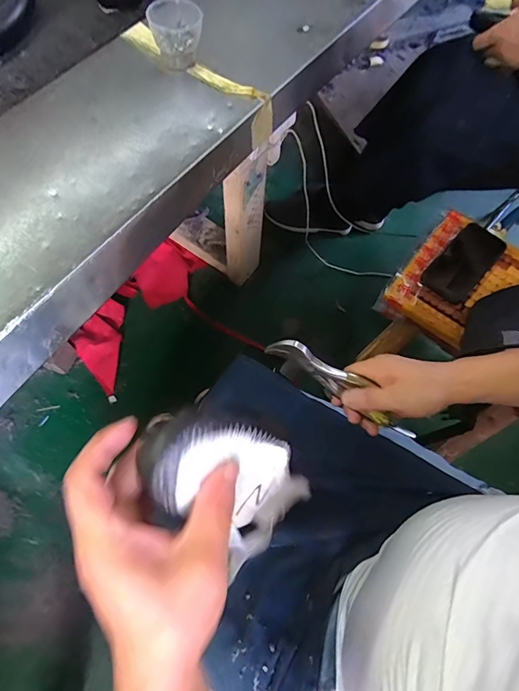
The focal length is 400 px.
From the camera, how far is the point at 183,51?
1.638 feet

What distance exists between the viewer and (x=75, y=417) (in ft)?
3.253

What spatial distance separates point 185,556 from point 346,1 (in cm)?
77.5

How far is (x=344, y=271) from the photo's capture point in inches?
45.88

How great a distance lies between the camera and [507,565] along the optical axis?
0.279 metres

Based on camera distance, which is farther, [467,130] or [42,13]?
[467,130]

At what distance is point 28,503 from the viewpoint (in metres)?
0.902

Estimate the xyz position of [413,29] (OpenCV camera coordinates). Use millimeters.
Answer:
(504, -1031, 1356)

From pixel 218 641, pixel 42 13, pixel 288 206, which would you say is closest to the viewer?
pixel 218 641

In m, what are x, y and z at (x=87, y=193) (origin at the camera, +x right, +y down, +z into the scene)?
(-0.189, -0.165, 0.441)

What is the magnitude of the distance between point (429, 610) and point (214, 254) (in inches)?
38.27

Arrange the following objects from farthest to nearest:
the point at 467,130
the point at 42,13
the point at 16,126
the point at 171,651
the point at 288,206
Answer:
the point at 288,206 → the point at 467,130 → the point at 42,13 → the point at 16,126 → the point at 171,651

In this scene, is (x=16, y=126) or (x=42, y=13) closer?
(x=16, y=126)

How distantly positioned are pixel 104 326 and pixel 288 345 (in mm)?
765

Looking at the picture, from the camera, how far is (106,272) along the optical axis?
1.397 ft

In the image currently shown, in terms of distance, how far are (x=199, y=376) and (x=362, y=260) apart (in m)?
0.576

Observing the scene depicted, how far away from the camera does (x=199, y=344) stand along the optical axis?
1.085 meters

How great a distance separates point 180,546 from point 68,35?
0.724 m

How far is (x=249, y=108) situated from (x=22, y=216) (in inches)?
11.19

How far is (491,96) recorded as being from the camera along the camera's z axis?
0.838 metres

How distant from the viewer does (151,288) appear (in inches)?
43.65

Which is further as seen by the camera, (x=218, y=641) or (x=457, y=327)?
(x=457, y=327)

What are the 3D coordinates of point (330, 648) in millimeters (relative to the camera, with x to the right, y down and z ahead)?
(72, 306, 386)
